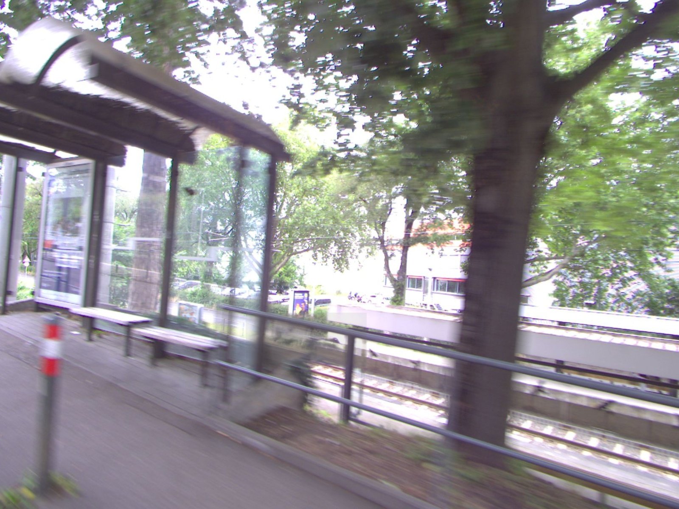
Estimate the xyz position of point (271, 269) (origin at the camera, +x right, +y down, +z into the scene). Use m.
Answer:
(-0.65, 0.14, 4.03)

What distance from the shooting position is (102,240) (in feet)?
18.3

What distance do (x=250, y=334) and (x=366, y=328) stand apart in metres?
19.0

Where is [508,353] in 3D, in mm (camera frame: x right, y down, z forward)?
(1254, 711, 3077)

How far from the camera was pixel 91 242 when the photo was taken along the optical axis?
5657 mm

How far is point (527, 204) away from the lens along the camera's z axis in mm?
3144

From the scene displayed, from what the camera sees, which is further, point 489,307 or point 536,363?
point 536,363

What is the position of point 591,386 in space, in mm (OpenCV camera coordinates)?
(9668, 4868, 15864)

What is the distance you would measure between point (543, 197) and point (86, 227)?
18.0 ft

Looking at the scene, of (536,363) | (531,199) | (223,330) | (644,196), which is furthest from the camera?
(223,330)

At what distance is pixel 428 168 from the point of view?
8.82 ft

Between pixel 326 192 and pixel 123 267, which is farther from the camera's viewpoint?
pixel 326 192

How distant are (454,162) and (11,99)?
3.60 m

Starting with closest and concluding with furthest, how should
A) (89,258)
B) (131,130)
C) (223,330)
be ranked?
(131,130), (89,258), (223,330)

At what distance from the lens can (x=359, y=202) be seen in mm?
32950

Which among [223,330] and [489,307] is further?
[223,330]

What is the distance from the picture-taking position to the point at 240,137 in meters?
3.66

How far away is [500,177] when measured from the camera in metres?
3.17

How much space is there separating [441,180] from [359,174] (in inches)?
257

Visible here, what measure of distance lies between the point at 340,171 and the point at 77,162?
4718 mm

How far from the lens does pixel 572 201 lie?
6771 millimetres

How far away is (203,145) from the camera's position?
16.3 ft

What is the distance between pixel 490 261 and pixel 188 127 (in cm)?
252
